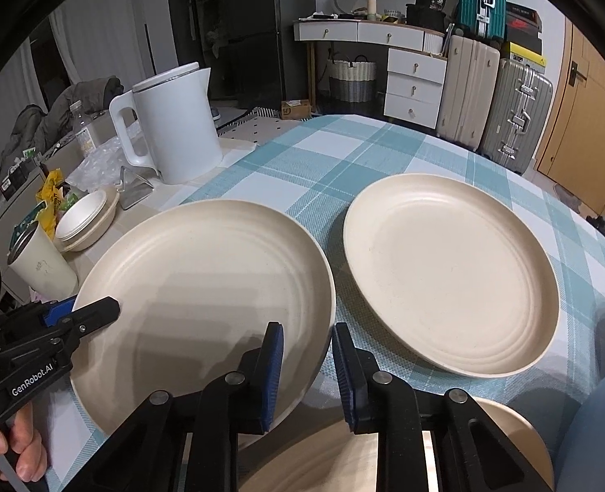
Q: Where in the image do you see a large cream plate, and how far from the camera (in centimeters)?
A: <212, 280>, 17.4 centimeters
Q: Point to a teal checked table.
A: <377, 148>
